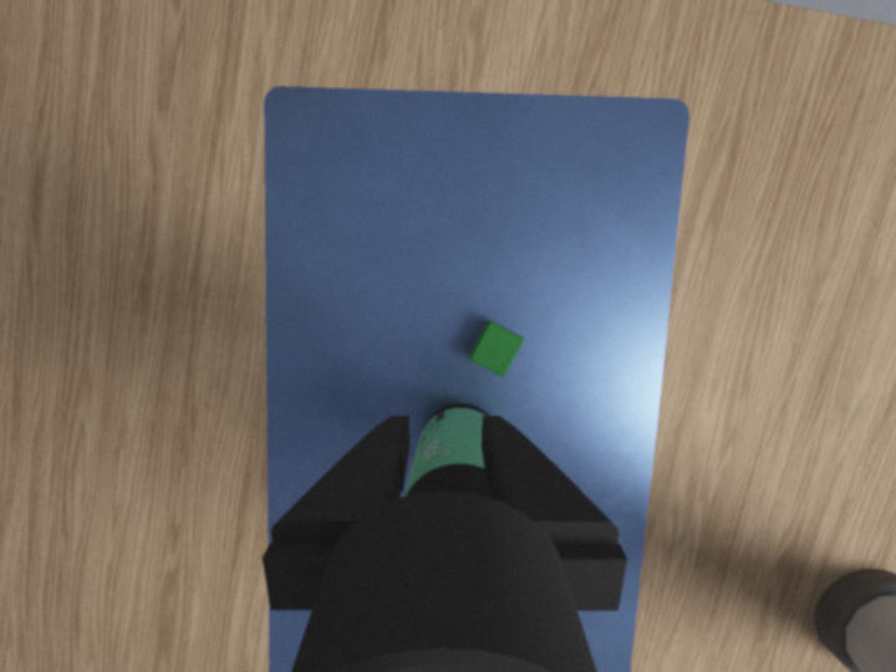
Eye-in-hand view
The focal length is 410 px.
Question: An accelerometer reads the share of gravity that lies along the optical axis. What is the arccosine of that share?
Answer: 7°

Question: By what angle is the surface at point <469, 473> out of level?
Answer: 90°

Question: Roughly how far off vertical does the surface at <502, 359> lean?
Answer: 90°

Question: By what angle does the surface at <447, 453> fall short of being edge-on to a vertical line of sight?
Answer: 0°

